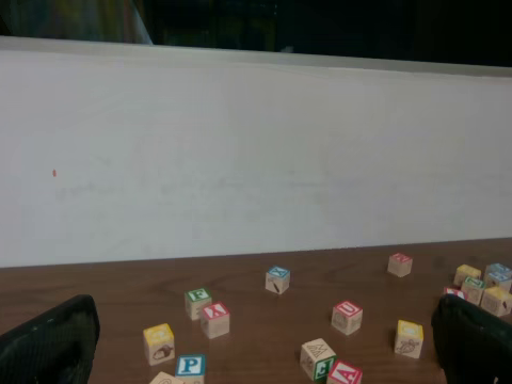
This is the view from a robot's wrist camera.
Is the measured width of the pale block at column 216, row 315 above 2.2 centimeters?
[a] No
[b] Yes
[b]
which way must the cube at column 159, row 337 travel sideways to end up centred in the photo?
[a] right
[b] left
[a]
